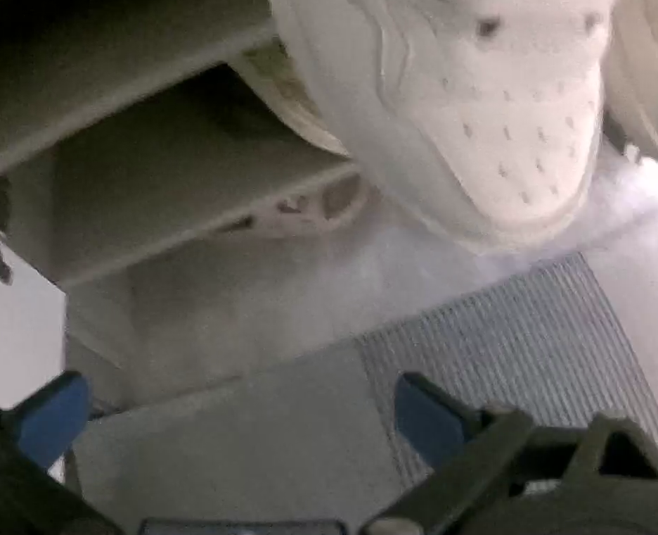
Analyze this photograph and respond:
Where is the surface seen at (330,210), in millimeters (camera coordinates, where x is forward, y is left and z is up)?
(707, -3, 77)

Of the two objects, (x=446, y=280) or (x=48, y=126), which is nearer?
(x=48, y=126)

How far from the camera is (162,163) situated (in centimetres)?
56.1

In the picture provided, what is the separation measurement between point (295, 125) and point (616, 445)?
40.5 cm

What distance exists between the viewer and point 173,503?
0.563 metres

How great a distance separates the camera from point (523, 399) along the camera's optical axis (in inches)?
21.81

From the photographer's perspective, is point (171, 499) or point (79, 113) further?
point (171, 499)

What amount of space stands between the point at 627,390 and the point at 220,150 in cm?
54.7

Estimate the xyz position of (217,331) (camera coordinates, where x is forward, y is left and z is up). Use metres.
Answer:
(0.675, 0.147, -0.085)

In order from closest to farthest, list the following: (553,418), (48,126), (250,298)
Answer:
1. (48,126)
2. (553,418)
3. (250,298)

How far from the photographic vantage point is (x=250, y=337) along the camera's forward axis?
0.661 metres

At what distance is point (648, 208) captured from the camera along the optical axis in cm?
63.1

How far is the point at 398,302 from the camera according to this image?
64.6 cm

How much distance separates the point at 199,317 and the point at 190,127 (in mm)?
260

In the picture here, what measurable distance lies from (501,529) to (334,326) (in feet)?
1.930

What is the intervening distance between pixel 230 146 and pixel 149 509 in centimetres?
44.6

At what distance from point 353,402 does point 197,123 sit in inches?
14.68

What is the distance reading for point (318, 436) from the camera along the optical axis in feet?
1.907

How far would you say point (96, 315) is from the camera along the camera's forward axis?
59.1cm

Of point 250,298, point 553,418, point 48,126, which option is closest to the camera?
point 48,126

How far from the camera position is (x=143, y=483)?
58.0 cm

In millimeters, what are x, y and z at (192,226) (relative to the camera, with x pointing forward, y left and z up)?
(518, 139, 42)

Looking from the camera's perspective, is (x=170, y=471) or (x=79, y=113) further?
(x=170, y=471)
